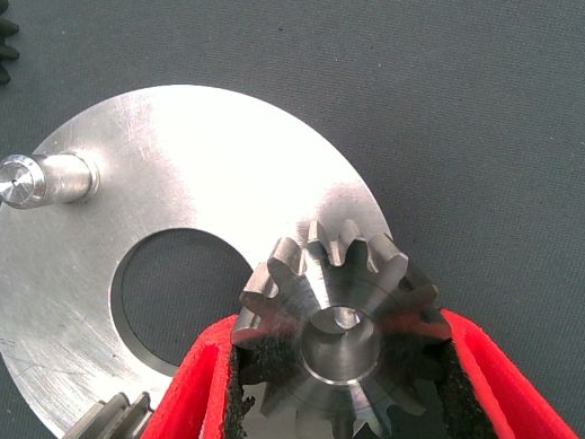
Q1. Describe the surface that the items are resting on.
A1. It is a plain, dark grey surface with a fine texture.

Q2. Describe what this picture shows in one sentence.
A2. A gripper with red fingers holds a metal gear over a flat, silvery metal ring that has a pin standing on it.

Q3. Between the point at x=170, y=290 and the planetary gear at pixel x=328, y=282, what's closest to the camera? Tell me briefly.
A3. Looks like the planetary gear at pixel x=328, y=282.

Q4. Which one is more distant from the lens: the point at x=274, y=345 or the point at x=488, y=174? Tell me briefly.
A4. Farther: the point at x=488, y=174

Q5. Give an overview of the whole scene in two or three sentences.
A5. A silver toothed gear with a hole through its middle is held between two red gripper fingers with dark inner pads. Behind it lies a round metal plate with a large central hole and shiny pins sticking up from it. Part of another dark toothed piece shows at the top left corner.

